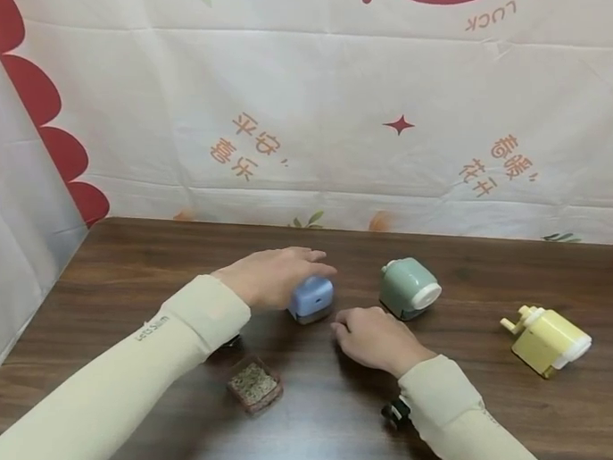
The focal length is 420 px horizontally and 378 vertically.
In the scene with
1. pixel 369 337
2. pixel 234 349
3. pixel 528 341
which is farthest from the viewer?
pixel 234 349

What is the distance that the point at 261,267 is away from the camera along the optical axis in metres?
0.461

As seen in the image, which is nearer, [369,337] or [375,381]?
[369,337]

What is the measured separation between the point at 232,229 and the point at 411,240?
311 mm

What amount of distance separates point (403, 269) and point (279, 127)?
0.925ft

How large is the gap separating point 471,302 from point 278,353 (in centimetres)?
30.0

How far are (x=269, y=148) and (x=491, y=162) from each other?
1.091 feet

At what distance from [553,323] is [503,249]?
9.30 inches

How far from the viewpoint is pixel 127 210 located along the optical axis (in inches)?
29.44

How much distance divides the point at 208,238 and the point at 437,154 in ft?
1.319

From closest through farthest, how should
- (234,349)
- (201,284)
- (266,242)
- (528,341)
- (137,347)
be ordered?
(137,347)
(201,284)
(528,341)
(234,349)
(266,242)

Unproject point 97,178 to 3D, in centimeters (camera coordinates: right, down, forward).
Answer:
(-33.2, -9.0, 69.8)

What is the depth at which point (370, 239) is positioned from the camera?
728mm

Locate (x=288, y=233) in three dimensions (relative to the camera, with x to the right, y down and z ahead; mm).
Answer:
(-31, 8, 737)

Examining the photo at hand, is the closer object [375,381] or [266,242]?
[375,381]

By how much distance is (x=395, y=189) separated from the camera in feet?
2.226

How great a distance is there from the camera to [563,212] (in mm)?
683

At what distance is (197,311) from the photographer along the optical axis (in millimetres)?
392

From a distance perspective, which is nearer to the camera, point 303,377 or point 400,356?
point 400,356

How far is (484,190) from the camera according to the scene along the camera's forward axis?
666 millimetres

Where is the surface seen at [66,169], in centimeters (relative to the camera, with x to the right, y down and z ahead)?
(-36.9, -10.3, 67.8)

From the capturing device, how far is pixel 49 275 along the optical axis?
0.647 metres

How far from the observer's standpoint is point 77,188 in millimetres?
713
